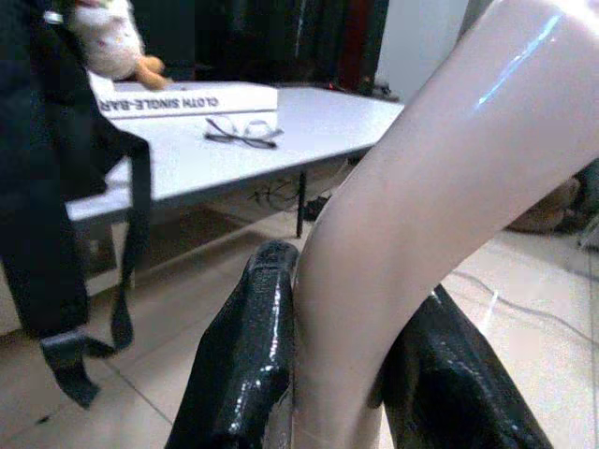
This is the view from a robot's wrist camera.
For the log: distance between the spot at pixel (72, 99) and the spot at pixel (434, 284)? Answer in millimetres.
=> 359 mm
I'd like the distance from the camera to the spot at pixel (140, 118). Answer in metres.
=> 0.721 m
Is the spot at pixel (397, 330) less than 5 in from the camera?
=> Yes
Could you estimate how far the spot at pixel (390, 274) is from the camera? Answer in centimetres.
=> 6.0 cm
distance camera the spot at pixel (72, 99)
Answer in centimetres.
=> 32.6 cm
